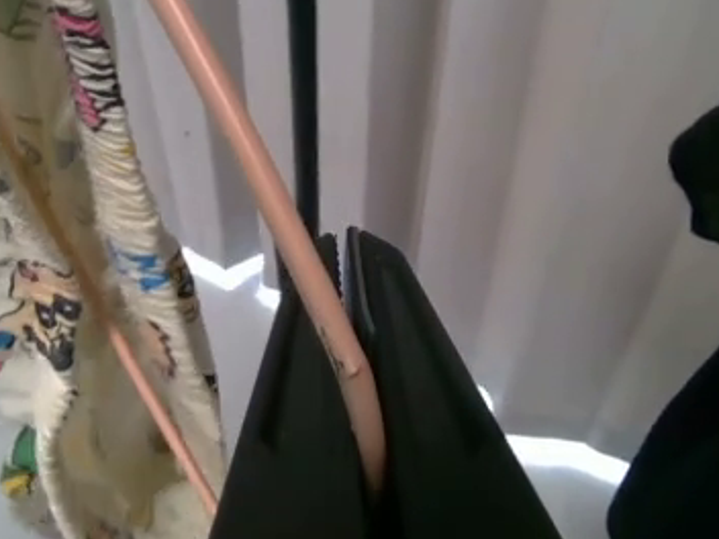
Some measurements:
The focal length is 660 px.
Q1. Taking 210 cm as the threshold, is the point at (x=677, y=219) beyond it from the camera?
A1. no

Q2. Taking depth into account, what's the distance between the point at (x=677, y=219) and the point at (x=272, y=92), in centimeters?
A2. 62 cm

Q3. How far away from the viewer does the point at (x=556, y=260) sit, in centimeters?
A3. 98 cm

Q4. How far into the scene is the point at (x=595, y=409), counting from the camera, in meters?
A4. 1.14 m

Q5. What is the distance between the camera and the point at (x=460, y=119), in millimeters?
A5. 930 mm

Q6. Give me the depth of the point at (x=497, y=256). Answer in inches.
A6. 41 in

